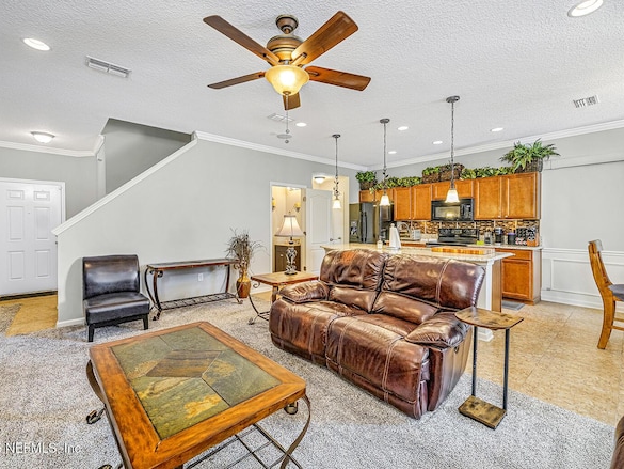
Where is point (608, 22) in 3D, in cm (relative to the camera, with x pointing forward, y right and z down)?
(230, 212, -151)

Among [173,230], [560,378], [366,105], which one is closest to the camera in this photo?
[560,378]

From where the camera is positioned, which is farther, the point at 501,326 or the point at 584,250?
the point at 584,250

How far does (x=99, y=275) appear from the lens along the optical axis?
379 centimetres

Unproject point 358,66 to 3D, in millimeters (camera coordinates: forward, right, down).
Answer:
(2875, 427, -1540)

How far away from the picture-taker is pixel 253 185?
18.6 feet

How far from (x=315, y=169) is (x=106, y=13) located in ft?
16.0

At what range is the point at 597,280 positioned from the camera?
3367 mm

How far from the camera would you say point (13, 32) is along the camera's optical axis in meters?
2.28

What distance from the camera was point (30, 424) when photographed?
6.46 feet

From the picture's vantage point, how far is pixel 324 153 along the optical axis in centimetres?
636

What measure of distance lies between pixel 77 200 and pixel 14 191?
91 centimetres

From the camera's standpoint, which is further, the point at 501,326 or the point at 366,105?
the point at 366,105

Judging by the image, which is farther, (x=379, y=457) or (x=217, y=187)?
(x=217, y=187)

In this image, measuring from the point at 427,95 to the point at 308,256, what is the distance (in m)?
4.06

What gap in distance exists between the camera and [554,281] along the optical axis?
524 cm

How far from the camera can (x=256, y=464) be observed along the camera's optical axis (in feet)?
5.57

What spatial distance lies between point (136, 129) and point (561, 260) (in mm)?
7295

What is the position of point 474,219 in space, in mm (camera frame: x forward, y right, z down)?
(5888, 3007, -279)

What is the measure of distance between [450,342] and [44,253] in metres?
6.90

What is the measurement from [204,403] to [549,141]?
619 centimetres

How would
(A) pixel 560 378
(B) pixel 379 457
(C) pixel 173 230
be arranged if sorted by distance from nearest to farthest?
(B) pixel 379 457 → (A) pixel 560 378 → (C) pixel 173 230

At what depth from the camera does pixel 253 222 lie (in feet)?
18.8
